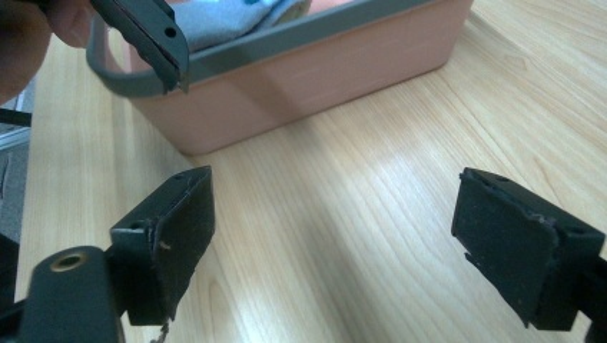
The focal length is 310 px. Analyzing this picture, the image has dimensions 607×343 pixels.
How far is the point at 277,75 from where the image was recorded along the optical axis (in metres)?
0.199

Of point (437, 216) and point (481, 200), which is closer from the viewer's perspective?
point (481, 200)

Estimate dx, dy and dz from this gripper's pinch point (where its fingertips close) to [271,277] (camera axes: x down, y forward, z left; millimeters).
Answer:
(59, 77, 28)

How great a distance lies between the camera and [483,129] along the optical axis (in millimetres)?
224

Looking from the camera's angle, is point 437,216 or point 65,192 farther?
point 65,192

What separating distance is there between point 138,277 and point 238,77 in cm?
14.8

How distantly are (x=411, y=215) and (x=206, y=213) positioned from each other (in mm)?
149

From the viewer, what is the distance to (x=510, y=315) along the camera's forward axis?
0.163 m

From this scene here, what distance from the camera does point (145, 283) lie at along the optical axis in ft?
0.209

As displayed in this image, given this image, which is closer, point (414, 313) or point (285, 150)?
point (414, 313)

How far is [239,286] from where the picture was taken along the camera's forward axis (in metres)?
0.189

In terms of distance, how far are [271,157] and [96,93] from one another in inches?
7.73

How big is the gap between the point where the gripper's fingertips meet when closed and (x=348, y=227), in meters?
0.094

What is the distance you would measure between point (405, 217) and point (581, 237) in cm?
14.0

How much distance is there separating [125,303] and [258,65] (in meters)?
0.152

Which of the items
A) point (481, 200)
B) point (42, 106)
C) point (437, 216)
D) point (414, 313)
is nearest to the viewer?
point (481, 200)

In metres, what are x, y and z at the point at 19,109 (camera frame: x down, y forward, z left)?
(-0.241, 1.205, 1.106)

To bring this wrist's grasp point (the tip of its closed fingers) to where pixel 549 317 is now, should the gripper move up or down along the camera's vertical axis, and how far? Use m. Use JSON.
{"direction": "down", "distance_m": 0.025}

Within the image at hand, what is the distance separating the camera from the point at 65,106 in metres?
0.293

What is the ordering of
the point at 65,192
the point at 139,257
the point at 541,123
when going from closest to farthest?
the point at 139,257
the point at 541,123
the point at 65,192

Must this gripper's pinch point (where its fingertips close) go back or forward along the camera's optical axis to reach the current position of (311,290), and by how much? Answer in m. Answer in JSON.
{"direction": "forward", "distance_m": 0.070}

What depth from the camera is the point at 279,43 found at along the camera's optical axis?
0.176 metres

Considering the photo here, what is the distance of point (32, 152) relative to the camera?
267 millimetres

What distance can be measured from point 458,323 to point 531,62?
218 mm

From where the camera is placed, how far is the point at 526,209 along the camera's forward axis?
0.226ft

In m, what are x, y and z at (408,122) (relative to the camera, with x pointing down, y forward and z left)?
(-0.037, 0.236, -0.080)

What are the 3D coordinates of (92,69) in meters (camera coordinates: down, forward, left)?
(-0.057, 0.173, 0.118)
